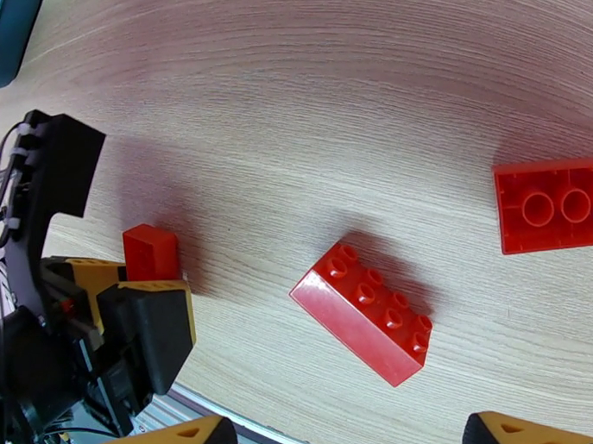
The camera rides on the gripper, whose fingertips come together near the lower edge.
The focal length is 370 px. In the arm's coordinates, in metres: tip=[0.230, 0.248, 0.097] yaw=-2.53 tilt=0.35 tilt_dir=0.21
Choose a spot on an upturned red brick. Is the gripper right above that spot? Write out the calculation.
Upturned red brick: at (569, 205)
Going straight down, the gripper lands at: (402, 319)
Offset right in the image ≈ 0.062 m
Offset up in the image ≈ 0.054 m
Image right, in the arm's axes = (cos(yaw), sin(yaw)) = (cos(-2.53), sin(-2.53)) = (-0.819, -0.574)
Image up, in the arm's axes = (-sin(yaw), cos(yaw)) = (0.574, -0.819)
Move = offset right · image right + offset up · image up = 0.062 · (-0.819, -0.574) + 0.054 · (0.574, -0.819) = (-0.020, -0.080) m
New position = tip + move = (0.230, 0.248) + (-0.020, -0.080) = (0.210, 0.168) m
Length of the move = √((-0.020)² + (-0.080)²) = 0.082 m
Lined up (within 0.02 m)? 0.082 ≥ 0.02, so no
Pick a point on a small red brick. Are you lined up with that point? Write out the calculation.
Small red brick: at (150, 251)
Going straight down, the gripper lands at: (402, 319)
Offset right in the image ≈ -0.144 m
Offset up in the image ≈ 0.016 m
Image right, in the arm's axes = (cos(yaw), sin(yaw)) = (cos(-2.53), sin(-2.53)) = (-0.819, -0.574)
Image up, in the arm's axes = (-sin(yaw), cos(yaw)) = (0.574, -0.819)
Move = offset right · image right + offset up · image up = -0.144 · (-0.819, -0.574) + 0.016 · (0.574, -0.819) = (0.127, 0.070) m
New position = tip + move = (0.230, 0.248) + (0.127, 0.070) = (0.357, 0.318) m
Length of the move = √(0.127² + 0.070²) = 0.145 m
Lined up (within 0.02 m)? 0.145 ≥ 0.02, so no
